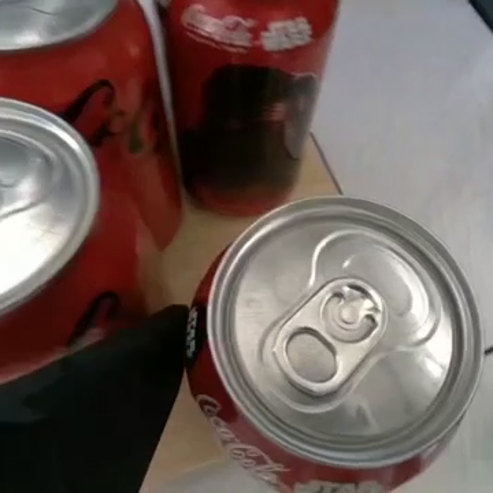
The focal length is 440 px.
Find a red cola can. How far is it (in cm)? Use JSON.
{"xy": [334, 333], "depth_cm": 9.2}
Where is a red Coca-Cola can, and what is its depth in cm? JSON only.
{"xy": [6, 255], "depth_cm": 8.0}
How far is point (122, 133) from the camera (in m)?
0.13
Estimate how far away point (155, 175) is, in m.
0.17
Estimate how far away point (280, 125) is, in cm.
17.1
